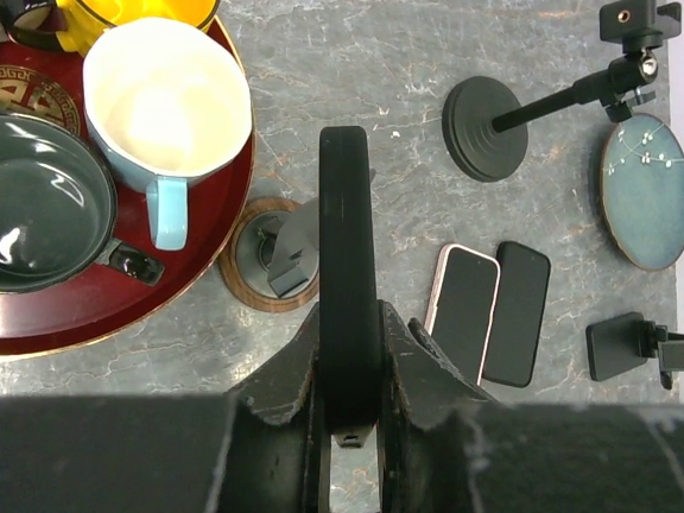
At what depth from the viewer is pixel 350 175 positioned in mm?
113

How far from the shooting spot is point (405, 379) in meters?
0.086

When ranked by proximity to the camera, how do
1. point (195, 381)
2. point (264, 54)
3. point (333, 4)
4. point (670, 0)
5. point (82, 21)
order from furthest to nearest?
point (670, 0) > point (333, 4) > point (264, 54) > point (195, 381) > point (82, 21)

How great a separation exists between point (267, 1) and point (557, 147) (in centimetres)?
37.1

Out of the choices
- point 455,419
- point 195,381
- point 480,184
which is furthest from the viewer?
point 480,184

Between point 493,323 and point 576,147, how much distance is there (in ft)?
0.865

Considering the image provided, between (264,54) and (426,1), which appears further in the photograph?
(426,1)

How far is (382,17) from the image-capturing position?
1.457 feet

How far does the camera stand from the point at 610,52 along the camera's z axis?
0.613 m

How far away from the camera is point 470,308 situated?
463mm

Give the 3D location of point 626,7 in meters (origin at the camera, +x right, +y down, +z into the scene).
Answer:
(0.198, -0.174, 0.313)

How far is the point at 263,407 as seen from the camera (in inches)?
2.83

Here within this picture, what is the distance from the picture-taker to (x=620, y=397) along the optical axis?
588 mm

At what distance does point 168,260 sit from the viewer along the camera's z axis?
33.7 cm

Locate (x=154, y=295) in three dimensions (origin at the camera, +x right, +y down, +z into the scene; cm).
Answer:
(-12.9, 2.7, 32.7)

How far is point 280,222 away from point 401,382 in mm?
286

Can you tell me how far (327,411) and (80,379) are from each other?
0.933 feet

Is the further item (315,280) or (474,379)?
(474,379)

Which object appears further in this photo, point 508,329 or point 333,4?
point 508,329

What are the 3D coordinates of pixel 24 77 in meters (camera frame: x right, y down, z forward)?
(-0.207, -0.117, 0.310)

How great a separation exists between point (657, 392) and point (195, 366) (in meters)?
0.624

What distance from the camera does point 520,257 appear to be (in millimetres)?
498

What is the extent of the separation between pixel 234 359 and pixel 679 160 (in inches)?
26.10
